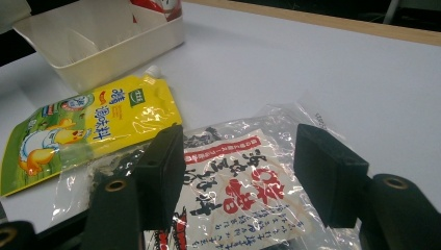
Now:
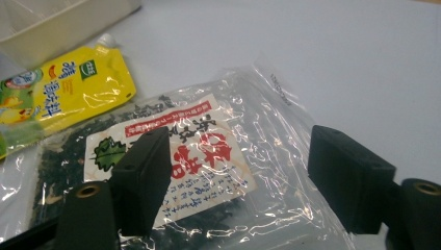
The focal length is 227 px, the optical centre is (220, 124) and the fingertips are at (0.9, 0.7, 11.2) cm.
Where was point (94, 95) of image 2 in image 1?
[141, 122]
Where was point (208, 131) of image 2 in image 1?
[259, 167]
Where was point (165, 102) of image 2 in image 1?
[214, 134]
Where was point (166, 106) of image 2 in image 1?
[214, 138]
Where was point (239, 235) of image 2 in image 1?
out of view
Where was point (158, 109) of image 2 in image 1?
[207, 141]
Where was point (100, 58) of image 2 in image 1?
[147, 87]
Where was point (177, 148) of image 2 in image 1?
[228, 181]
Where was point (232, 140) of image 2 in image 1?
[284, 177]
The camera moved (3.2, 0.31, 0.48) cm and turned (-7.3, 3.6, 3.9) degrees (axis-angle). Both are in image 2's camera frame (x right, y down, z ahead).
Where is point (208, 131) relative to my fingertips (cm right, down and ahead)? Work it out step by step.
In image 1: (259, 167)
Lens distortion: small
Corrected for the turn = (259, 167) rotated by (7.3, -3.6, -3.9) degrees = (246, 135)
Disparity in x = 246 - 208 = 38 px
Pixels from centre = 246 - 220 = 26 px
Depth = (focal length × move right - pixels from centre × move ahead) / disparity = (227 × 3.2 - 26 × 0.48) / 38 = (726.4 - 12.48) / 38 = 713.92 / 38 = 18.8 cm
Right of the camera = (x - centre x) × depth / focal length = (208 - 220) × 18.8 / 227 = -1.0 cm
Down from the camera = (y - centre y) × depth / focal length = (131 - 124) × 18.8 / 227 = 0.6 cm
From the fingertips = (right, down, depth) - fingertips = (-1.0, 0.6, 18.8) - (0.9, 0.7, 11.2) = (-1.9, -0.1, 7.6) cm
Is that point where the fingertips would close? no
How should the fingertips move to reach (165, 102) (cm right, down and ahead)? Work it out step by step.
In image 1: (214, 134)
Lens distortion: small
Corrected for the turn = (214, 134) rotated by (7.3, -3.6, -3.9) degrees = (199, 106)
Disparity in x = 199 - 165 = 34 px
Pixels from centre = 199 - 220 = -21 px
Depth = (focal length × move right - pixels from centre × move ahead) / disparity = (227 × 3.2 - (-21) × 0.48) / 34 = (726.4 - (-10.08)) / 34 = 736.48 / 34 = 21.7 cm
Right of the camera = (x - centre x) × depth / focal length = (165 - 220) × 21.7 / 227 = -5.3 cm
Down from the camera = (y - centre y) × depth / focal length = (102 - 124) × 21.7 / 227 = -2.1 cm
From the fingertips = (right, down, depth) - fingertips = (-5.3, -2.1, 21.7) - (0.9, 0.7, 11.2) = (-6.2, -2.8, 10.5) cm
Is that point where the fingertips would close? no
